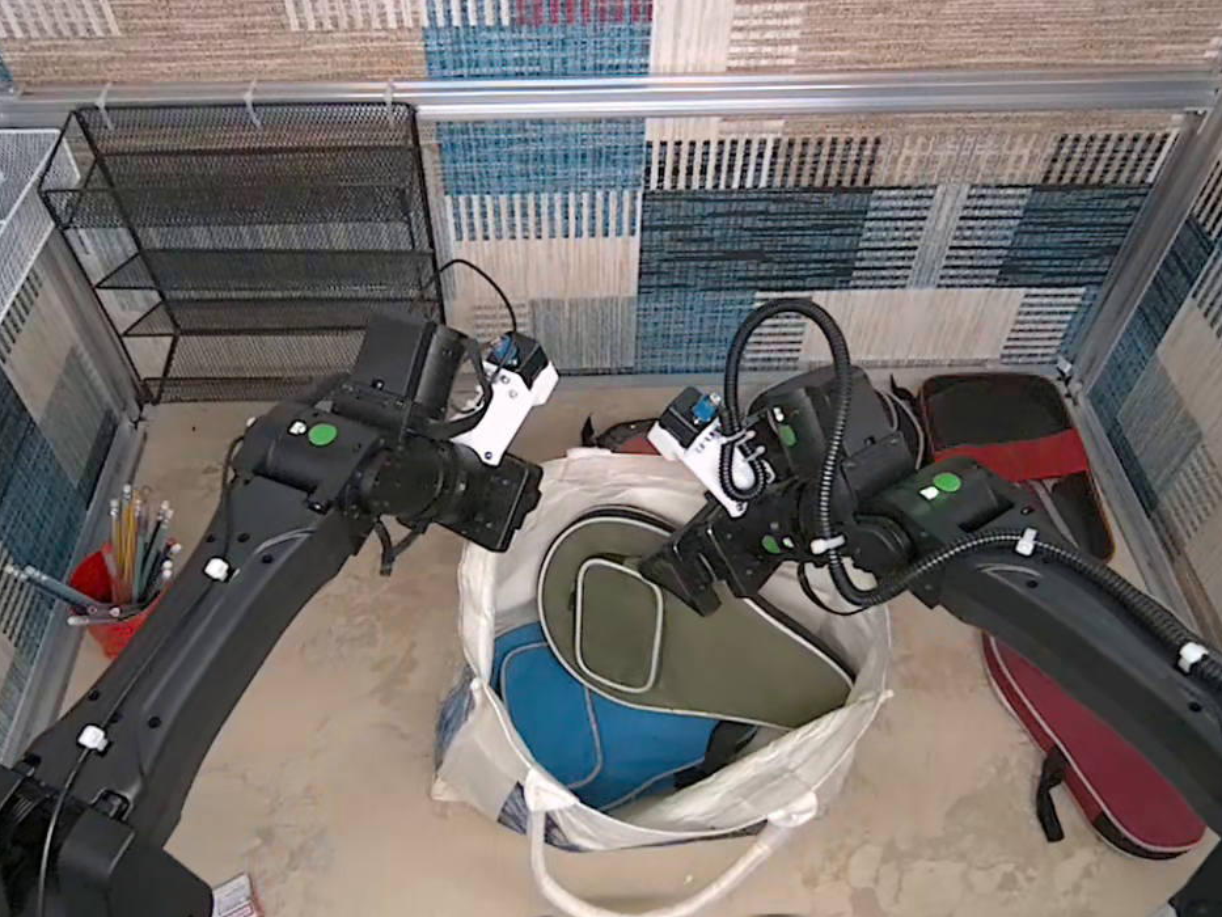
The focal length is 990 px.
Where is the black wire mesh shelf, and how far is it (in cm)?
(187, 206), 107.5 cm
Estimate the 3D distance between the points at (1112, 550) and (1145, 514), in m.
0.155
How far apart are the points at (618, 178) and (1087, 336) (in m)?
0.618
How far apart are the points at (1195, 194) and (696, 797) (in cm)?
83.3
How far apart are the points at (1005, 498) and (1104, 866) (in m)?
0.484
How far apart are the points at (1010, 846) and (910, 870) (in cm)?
9.2
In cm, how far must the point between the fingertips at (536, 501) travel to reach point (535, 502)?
1.2
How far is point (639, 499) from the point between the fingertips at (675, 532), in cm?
5.3
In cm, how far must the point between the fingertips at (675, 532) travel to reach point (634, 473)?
5.9
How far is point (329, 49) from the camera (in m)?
0.934
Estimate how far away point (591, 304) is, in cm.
119.4
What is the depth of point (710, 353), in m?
1.256
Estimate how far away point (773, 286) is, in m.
1.178
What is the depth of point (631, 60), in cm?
95.1
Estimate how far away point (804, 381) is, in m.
0.652
